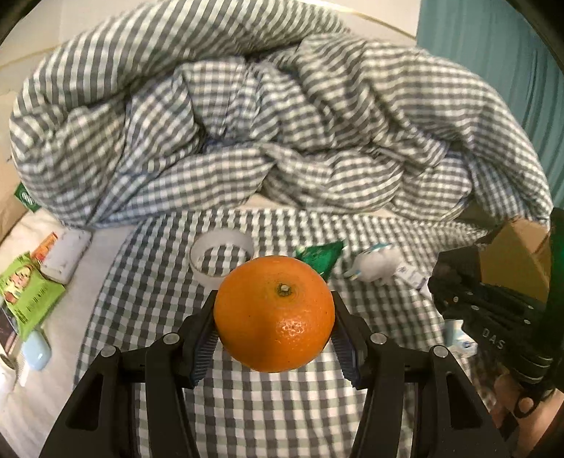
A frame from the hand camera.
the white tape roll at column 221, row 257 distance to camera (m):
0.288
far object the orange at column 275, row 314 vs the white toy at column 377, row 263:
white toy
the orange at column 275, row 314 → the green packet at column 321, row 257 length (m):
0.179
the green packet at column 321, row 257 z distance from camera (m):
0.251
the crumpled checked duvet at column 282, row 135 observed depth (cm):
32.8
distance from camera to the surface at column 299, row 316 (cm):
7.9
